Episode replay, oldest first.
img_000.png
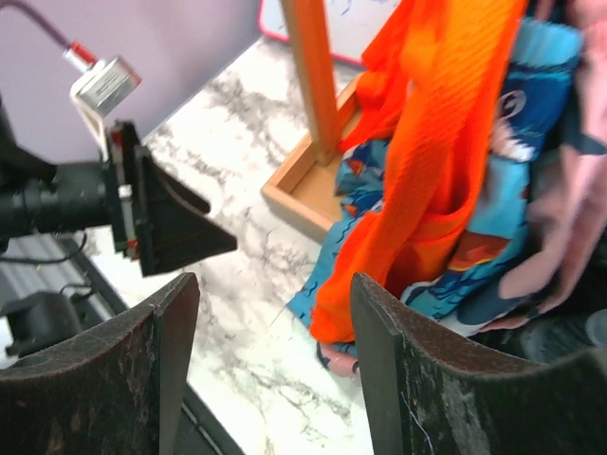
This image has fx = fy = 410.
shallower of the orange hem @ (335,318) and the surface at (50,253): the orange hem @ (335,318)
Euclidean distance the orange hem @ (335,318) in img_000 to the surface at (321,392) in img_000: 137 millimeters
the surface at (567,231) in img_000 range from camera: 135 millimeters
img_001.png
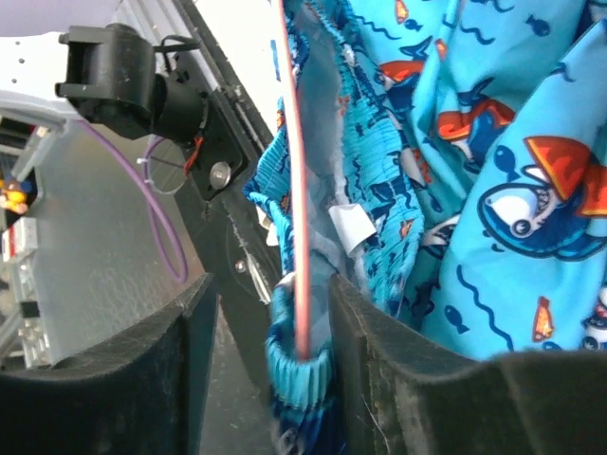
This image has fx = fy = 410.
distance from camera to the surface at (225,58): 460 millimeters
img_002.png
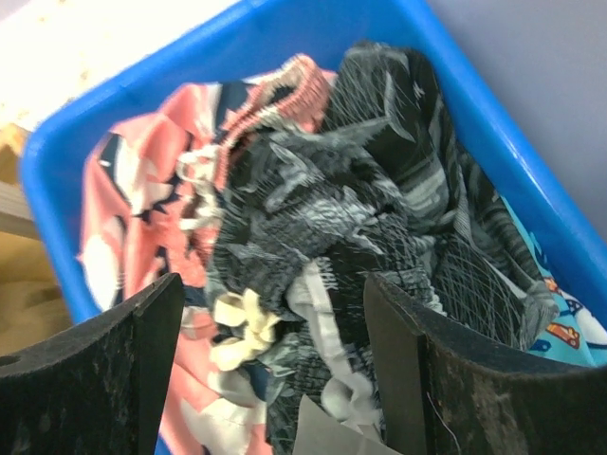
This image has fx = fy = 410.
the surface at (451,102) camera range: 276 millimeters
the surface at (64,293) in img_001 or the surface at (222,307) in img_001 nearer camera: the surface at (222,307) in img_001
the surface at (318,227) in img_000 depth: 517 millimeters
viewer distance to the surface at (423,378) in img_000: 69 millimeters
